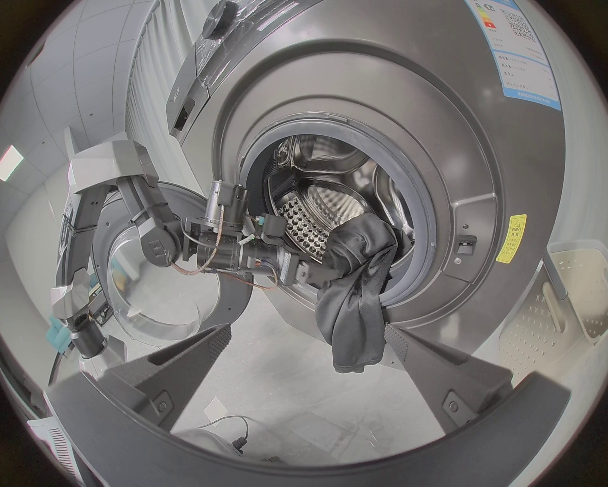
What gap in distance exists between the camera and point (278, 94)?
0.14 metres

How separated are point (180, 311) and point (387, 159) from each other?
54.3 cm

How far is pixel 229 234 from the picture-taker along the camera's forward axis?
202 mm

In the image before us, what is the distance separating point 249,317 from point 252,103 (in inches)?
32.83

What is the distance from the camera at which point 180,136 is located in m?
0.27

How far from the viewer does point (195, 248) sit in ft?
0.66

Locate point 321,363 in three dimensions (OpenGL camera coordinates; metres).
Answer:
(0.059, -0.406, -0.475)

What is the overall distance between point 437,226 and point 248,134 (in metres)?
0.26

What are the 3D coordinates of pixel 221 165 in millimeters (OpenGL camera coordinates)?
(-154, 143, -267)

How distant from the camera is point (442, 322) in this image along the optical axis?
0.611ft

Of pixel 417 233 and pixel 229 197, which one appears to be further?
pixel 229 197

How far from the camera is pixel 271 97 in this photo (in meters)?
0.14

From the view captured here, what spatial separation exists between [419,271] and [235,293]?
15.12 inches

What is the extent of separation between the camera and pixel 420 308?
20.7 cm

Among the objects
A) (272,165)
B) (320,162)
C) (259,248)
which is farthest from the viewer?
(320,162)

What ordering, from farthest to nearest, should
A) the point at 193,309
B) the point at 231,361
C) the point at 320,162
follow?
the point at 231,361 > the point at 320,162 > the point at 193,309

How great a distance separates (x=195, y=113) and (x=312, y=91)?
0.22 m

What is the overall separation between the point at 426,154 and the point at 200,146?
13.85 inches

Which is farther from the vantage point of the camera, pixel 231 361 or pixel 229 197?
pixel 231 361

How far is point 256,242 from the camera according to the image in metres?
0.22

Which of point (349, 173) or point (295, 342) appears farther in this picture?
point (295, 342)

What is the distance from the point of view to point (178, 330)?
37.2 cm

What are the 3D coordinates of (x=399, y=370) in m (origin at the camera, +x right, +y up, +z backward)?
(0.282, -0.380, -0.368)
